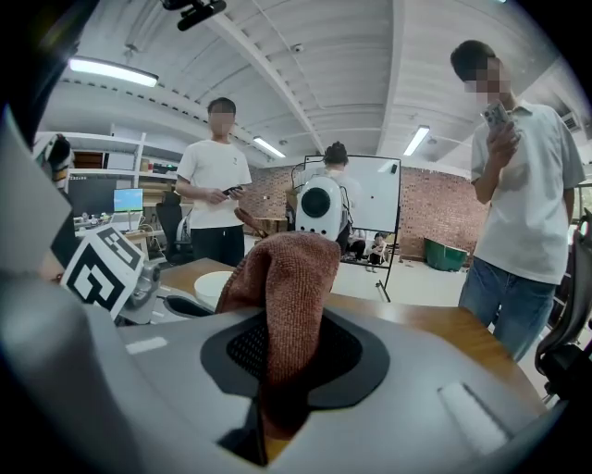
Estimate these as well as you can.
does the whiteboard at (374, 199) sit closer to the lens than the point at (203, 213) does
no
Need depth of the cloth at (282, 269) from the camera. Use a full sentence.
The estimated depth of the cloth at (282, 269) from the camera is 0.08 metres.
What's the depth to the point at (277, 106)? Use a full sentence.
Judging by eye, the point at (277, 106) is 2.05 metres from the camera.
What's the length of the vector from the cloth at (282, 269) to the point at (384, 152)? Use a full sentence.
Measured in 3D, the distance from the cloth at (282, 269) to the point at (384, 152) is 4.28 metres.
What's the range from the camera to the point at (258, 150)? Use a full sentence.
Looking through the camera, the point at (258, 150) is about 4.00 metres away.
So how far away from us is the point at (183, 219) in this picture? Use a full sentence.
Along the camera's viewing axis, the point at (183, 219) is 1.33 metres out.
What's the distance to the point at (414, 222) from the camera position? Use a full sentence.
The distance between the lens and the point at (414, 222) is 2.95 metres.
